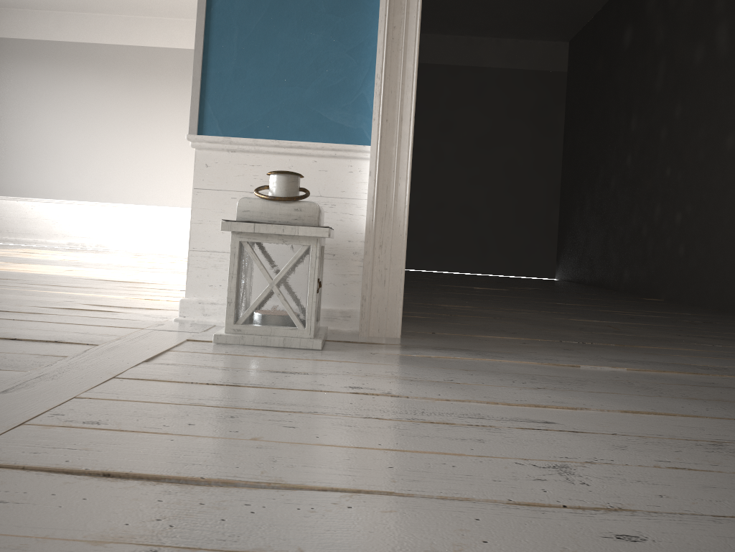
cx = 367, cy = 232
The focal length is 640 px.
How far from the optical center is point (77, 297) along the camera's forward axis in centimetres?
253

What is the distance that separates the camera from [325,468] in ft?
2.64

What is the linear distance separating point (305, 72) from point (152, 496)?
1.56 m

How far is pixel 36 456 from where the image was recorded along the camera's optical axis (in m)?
0.78

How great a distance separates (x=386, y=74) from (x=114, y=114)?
276 inches

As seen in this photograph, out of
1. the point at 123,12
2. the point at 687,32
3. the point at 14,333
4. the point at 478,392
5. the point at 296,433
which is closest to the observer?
the point at 296,433

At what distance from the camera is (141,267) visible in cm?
488

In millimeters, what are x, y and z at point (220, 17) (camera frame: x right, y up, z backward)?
(-471, 689, -2039)

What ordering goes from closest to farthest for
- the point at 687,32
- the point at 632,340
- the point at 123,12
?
1. the point at 632,340
2. the point at 687,32
3. the point at 123,12

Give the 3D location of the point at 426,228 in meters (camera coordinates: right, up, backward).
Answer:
(0.75, 0.05, -8.02)

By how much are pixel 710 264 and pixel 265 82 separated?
3.58m

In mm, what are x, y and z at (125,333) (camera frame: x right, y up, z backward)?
(-670, -278, -1755)

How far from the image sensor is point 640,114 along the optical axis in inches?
223

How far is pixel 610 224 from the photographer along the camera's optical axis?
6.21 m

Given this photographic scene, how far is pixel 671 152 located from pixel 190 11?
18.8 ft

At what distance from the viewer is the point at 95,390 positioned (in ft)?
3.65

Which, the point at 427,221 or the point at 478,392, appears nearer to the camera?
the point at 478,392

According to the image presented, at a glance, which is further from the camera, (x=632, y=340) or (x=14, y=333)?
(x=632, y=340)

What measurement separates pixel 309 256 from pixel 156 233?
681 centimetres

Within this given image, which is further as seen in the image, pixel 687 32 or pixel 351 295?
pixel 687 32

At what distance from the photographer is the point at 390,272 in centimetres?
199

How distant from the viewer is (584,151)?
7.14 meters

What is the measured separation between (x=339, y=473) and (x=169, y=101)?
796 cm
